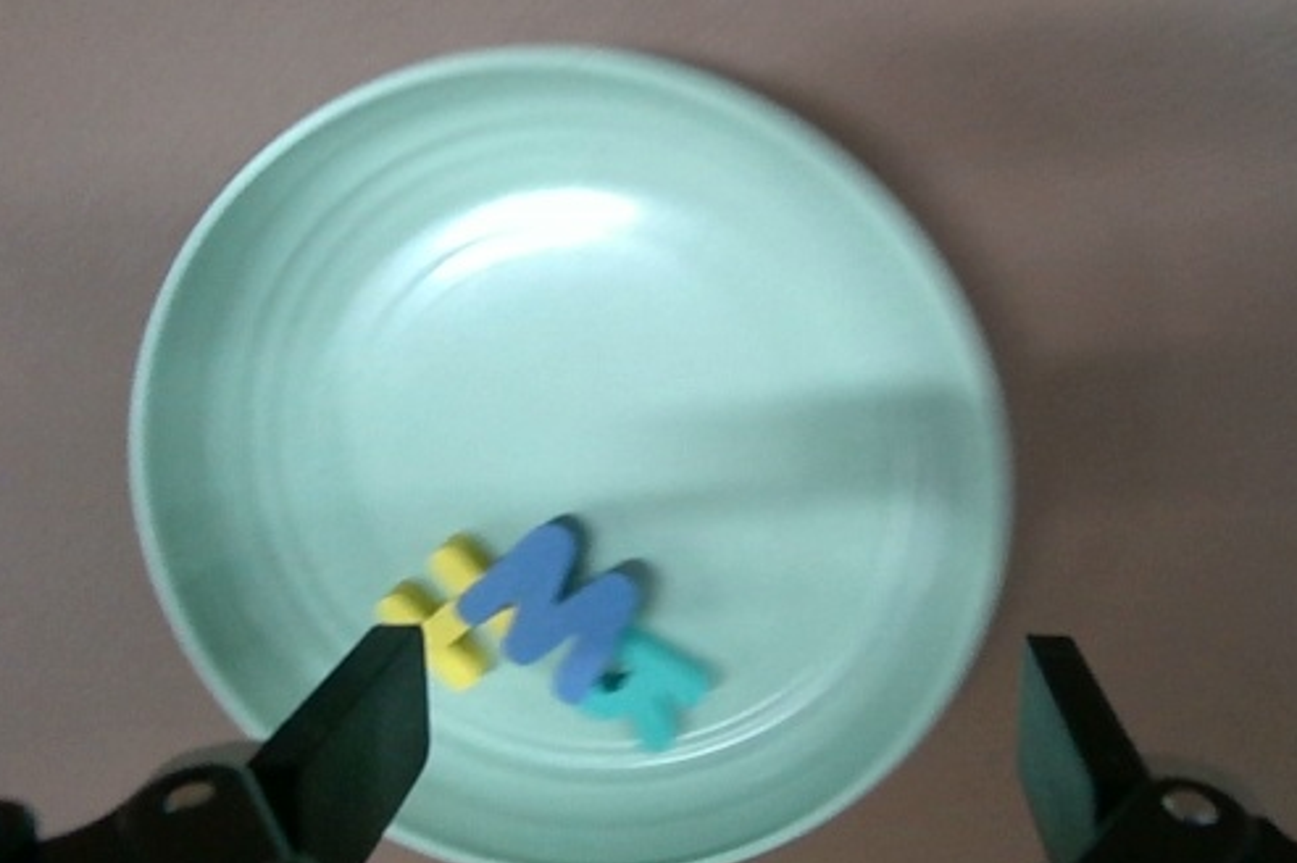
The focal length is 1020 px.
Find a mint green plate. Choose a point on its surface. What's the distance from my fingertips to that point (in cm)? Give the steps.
Where the fingertips would meet: at (725, 686), depth ≈ 16.4 cm
Mint green plate: at (527, 288), depth ≈ 24.5 cm
Ahead = object depth − fingertip depth = 24.5 − 16.4 = 8.1 cm
Right of the fingertips ≈ -5.3 cm
Down from the fingertips ≈ -6.5 cm
Distance = √(ahead² + right² + down²) = √(8.1² + (-5.3)² + (-6.5)²) = 11.7 cm
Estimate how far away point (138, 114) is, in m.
0.246
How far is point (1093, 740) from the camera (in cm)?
12.0
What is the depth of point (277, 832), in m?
0.106
